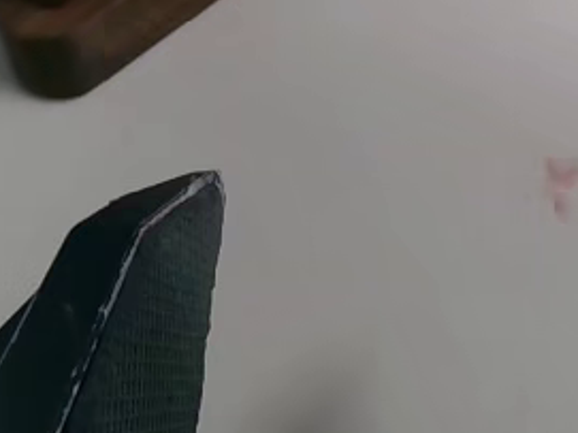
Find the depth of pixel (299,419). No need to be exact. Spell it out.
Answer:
One hundred forty-three millimetres
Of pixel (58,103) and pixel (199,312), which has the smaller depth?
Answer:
Pixel (199,312)
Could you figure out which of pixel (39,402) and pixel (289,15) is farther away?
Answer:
Pixel (289,15)
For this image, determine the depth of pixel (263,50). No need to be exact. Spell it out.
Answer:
Two hundred eight millimetres
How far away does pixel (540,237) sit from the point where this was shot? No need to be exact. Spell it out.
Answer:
One hundred sixty-seven millimetres
